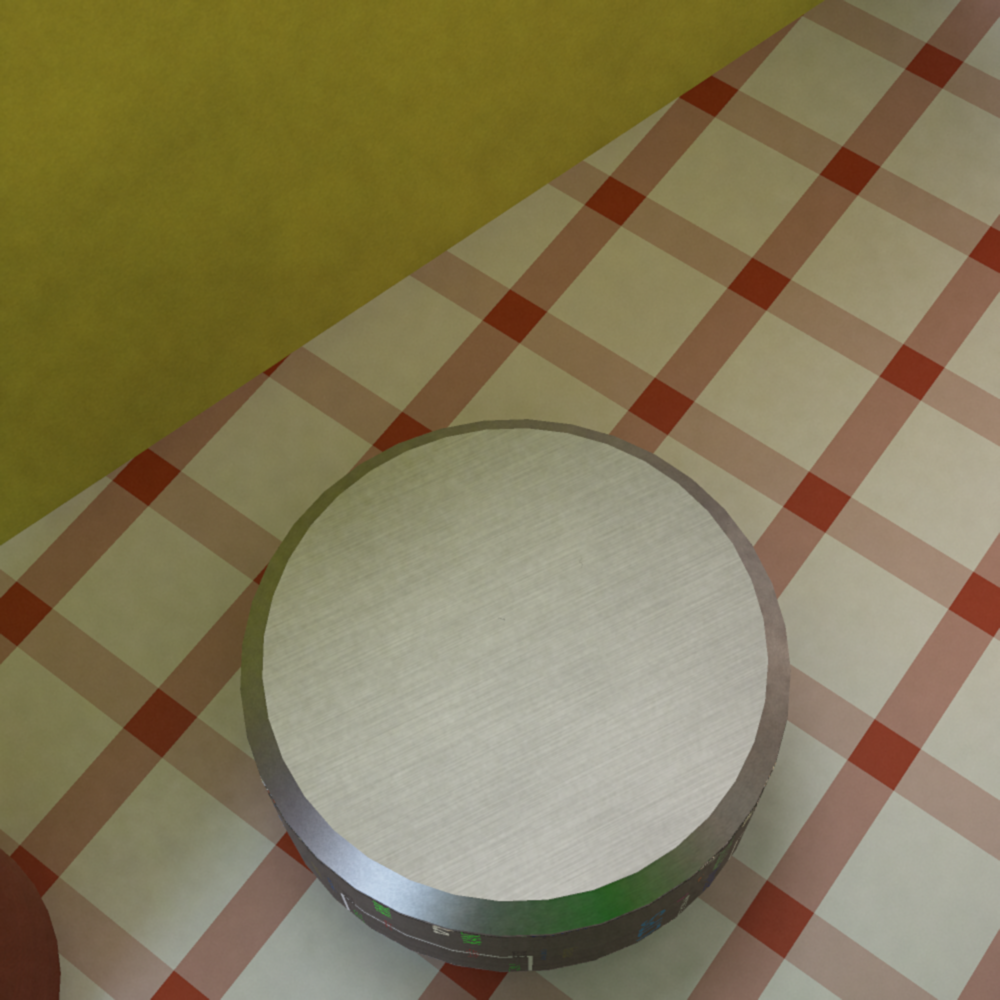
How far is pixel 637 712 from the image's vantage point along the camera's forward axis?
0.794ft

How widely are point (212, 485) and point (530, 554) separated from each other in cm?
7.5

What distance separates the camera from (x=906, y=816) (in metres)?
0.27

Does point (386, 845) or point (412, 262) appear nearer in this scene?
point (386, 845)

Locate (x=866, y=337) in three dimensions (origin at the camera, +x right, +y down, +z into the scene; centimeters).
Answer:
(7.1, -3.1, 31.3)

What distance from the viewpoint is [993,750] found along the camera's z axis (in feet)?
0.90

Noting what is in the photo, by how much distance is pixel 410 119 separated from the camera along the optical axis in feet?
0.93

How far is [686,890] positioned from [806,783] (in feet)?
0.13

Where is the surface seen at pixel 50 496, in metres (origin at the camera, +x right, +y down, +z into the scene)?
(-0.082, -0.001, 0.294)

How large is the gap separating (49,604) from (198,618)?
0.089 ft

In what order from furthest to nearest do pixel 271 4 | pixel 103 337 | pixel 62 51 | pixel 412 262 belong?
pixel 412 262, pixel 103 337, pixel 271 4, pixel 62 51

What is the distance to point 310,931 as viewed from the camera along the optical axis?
263 millimetres

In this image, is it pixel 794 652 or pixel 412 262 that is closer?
pixel 794 652

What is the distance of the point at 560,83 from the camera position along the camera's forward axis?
0.31 meters

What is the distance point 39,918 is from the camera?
0.26m

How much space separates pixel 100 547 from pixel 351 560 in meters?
0.06

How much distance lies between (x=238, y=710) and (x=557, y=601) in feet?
0.21

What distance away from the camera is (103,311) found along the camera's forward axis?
0.27 m

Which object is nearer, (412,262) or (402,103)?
(402,103)

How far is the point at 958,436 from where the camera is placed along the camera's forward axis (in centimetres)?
30.2

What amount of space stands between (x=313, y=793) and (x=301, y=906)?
36mm

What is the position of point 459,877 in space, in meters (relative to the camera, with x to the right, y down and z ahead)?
(-0.006, 0.054, 0.231)

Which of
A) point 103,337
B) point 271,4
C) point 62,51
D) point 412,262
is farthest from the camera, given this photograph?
point 412,262
